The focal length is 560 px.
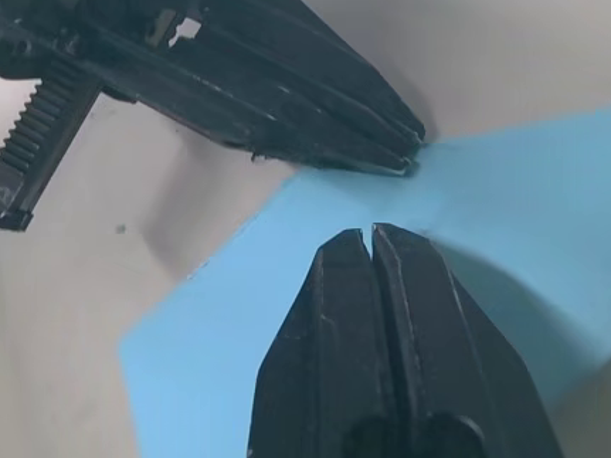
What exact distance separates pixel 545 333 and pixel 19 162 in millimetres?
122

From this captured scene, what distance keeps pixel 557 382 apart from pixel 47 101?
125 millimetres

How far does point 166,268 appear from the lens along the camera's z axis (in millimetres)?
157

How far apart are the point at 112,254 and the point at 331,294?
11.9 cm

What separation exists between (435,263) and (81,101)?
10.2 centimetres

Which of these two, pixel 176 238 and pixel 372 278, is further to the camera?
pixel 176 238

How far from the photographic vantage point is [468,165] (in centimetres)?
10.7

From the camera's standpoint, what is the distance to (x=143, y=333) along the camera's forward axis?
152 millimetres

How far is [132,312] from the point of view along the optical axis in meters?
0.158

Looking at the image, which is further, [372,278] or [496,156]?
[496,156]

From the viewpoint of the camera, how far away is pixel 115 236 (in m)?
0.176

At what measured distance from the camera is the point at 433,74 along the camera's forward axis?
0.121 m

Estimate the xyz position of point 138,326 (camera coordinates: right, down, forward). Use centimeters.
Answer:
(-4.5, 2.6, 15.4)

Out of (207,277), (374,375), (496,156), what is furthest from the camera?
(207,277)

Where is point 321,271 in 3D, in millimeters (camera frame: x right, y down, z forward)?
(2, 6, 77)

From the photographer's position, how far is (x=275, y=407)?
0.062 m

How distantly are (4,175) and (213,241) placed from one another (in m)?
0.053

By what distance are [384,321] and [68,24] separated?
8.8cm

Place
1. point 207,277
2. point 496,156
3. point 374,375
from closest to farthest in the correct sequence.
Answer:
point 374,375 < point 496,156 < point 207,277

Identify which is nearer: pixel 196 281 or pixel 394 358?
pixel 394 358

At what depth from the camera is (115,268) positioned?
0.170 meters

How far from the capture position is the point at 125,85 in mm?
118

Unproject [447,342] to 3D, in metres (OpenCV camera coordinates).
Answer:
(0.016, 0.013, 0.065)
